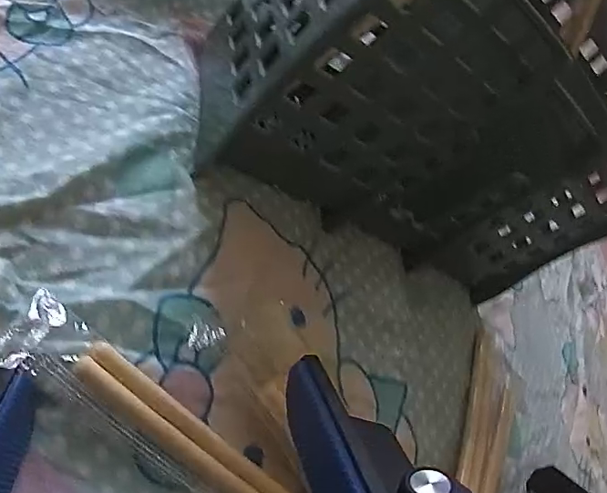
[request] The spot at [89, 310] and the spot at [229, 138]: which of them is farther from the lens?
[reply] the spot at [229, 138]
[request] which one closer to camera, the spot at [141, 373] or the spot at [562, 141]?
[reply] the spot at [141, 373]
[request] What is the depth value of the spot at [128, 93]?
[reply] 16.4 centimetres
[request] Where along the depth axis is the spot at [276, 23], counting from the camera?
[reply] 16.2 centimetres
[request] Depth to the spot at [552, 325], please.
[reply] 34.0 centimetres
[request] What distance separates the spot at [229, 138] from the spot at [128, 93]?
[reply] 3.5 centimetres
